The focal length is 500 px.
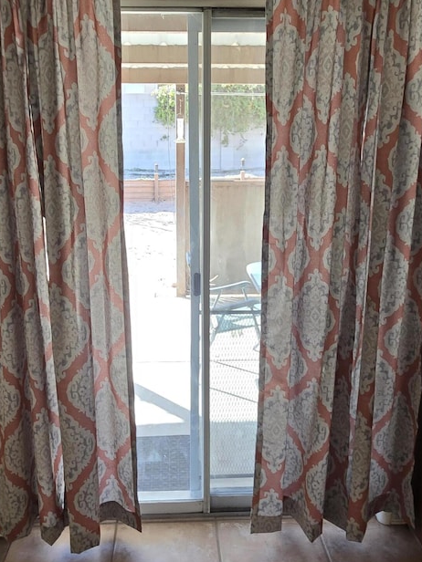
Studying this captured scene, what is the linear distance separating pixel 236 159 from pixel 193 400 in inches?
39.6

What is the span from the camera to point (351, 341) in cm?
186

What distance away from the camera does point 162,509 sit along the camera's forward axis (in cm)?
217

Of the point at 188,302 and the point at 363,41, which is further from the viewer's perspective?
the point at 188,302

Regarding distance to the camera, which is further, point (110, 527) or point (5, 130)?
point (110, 527)

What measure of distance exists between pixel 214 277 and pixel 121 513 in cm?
100

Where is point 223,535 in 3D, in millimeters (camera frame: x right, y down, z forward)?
(49, 1043, 2090)

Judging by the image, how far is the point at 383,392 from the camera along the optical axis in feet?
6.21

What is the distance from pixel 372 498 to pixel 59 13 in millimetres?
2080

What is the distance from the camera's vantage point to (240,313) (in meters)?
2.04

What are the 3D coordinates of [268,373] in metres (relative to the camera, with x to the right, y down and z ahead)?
(0.21, 0.34, 1.84)

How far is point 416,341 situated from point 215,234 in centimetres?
85

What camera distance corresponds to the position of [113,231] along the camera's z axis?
5.54 feet

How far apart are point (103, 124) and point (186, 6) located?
21.2 inches

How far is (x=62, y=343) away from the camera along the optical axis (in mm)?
1735

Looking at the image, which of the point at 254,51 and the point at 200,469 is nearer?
the point at 254,51

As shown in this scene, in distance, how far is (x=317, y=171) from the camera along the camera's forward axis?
1698 mm

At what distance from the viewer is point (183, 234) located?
195cm

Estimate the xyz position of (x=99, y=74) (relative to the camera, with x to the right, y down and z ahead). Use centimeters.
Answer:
(-36, -67, 160)

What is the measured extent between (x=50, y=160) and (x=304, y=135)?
0.84 m

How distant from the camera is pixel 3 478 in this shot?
186 cm
